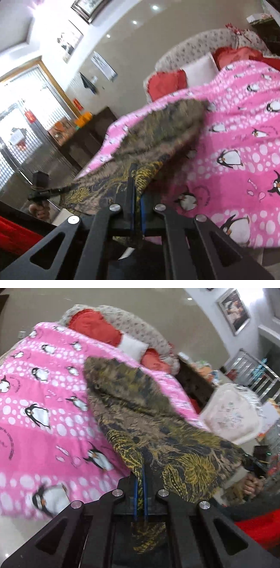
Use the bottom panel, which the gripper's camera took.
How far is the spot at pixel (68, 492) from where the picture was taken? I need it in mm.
141 mm

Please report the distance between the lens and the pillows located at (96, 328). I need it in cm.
72.1 cm

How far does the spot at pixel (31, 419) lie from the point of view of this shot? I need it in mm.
160 mm

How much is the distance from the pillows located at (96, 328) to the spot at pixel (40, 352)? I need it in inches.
26.6 in

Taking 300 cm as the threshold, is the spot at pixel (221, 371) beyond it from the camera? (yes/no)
No

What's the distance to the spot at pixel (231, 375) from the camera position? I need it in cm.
203.9 cm

